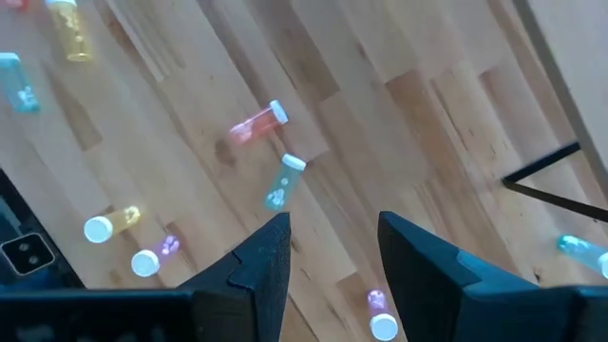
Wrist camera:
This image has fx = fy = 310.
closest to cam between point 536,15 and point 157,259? Point 536,15.
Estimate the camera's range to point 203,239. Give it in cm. 37.4 cm.
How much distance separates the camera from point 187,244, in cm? 37.5 cm.
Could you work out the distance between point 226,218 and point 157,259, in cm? 8.6 cm.
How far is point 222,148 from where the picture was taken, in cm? 35.9 cm.
